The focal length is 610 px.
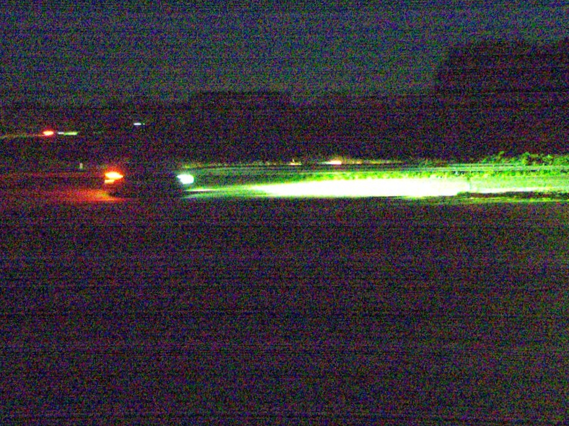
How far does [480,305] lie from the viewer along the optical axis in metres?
7.63

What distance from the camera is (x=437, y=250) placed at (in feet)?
46.1

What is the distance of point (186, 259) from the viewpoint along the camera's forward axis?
38.7ft

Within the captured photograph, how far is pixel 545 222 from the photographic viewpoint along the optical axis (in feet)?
68.4

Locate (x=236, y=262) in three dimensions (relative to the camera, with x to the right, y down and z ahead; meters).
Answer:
(-0.92, 0.89, 11.37)

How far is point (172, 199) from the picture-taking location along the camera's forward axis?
30.4 meters

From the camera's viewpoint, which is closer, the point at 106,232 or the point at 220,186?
the point at 106,232

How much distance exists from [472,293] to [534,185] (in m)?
33.4

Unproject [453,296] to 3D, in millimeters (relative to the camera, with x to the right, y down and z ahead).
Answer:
(2130, 1014, 8156)

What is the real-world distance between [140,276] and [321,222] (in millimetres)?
11120

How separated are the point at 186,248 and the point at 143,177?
19.1 m

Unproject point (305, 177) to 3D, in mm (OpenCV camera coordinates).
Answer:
(1375, -2361, 42598)

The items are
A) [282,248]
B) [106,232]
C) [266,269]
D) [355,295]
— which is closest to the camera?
[355,295]

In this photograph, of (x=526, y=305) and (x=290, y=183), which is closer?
(x=526, y=305)

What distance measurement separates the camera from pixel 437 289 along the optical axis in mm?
8880

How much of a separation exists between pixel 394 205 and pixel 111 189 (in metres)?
14.5

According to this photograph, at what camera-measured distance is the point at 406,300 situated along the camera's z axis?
808 centimetres

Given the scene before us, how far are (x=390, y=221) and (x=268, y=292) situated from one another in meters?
13.2

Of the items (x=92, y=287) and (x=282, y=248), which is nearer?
(x=92, y=287)

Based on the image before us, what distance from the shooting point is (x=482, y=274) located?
1052 cm

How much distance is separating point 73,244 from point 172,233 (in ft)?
9.78

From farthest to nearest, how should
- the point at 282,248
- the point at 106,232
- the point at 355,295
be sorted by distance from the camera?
the point at 106,232 → the point at 282,248 → the point at 355,295

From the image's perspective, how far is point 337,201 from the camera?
3009 cm
